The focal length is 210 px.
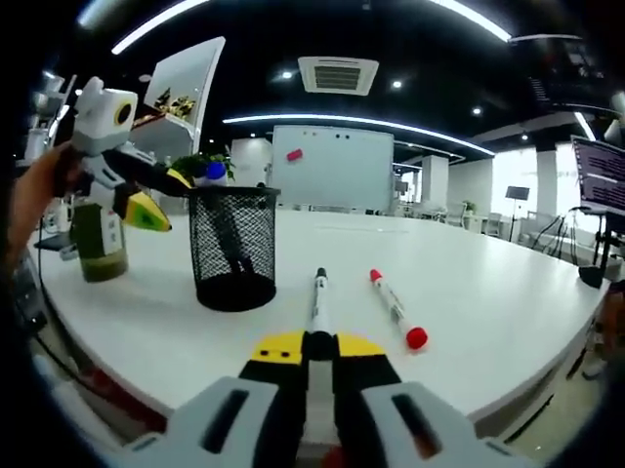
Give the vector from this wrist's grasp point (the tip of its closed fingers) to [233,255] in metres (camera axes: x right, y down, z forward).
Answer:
(-0.079, -0.039, 0.017)

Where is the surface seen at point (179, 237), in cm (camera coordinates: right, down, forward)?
(-32.2, 0.8, 37.6)

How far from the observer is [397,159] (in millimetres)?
5703

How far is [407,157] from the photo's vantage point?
5693 mm

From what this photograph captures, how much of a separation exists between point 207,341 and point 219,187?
0.105m

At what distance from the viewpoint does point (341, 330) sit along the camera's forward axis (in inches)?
5.47

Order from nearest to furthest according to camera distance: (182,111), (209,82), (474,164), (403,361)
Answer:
(403,361) < (182,111) < (209,82) < (474,164)

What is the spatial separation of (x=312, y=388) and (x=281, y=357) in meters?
0.032

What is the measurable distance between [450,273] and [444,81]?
11.508 feet

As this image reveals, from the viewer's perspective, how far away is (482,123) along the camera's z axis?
2994mm

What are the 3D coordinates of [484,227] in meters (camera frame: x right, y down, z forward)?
(3.722, -0.140, 3.683)

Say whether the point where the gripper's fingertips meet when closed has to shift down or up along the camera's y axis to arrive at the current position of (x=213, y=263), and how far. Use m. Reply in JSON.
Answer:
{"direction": "up", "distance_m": 0.032}

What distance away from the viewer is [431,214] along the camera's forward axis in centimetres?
399.6

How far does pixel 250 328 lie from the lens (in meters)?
0.132

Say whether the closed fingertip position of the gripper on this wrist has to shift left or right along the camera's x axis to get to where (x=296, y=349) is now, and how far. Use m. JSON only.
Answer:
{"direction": "left", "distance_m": 0.024}

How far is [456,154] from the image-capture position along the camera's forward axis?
496.8 centimetres

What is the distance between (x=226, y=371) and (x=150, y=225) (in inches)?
5.35

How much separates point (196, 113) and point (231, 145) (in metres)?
4.415

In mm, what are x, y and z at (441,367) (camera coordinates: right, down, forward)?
(73, 83, 92)

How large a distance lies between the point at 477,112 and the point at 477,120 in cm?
88.2

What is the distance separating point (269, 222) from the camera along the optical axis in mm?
162

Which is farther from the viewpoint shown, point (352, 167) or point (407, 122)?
point (407, 122)

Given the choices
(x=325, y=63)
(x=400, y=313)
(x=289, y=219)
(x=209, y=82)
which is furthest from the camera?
(x=325, y=63)

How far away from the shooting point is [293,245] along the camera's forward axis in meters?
0.383

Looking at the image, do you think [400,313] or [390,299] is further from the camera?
[390,299]

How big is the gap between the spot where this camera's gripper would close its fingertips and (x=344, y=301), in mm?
55

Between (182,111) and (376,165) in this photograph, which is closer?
(182,111)
